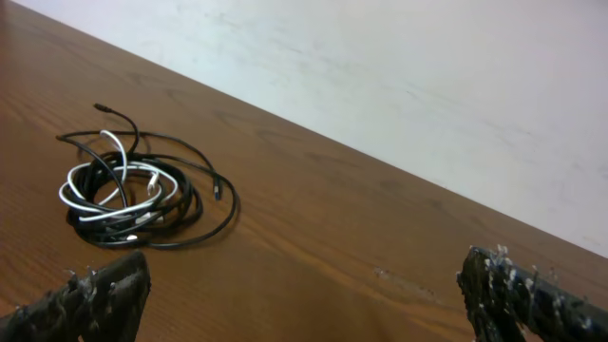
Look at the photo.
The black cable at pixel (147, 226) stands 0.9 inches high.
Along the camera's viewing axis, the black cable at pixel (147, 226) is 12.0 inches out.
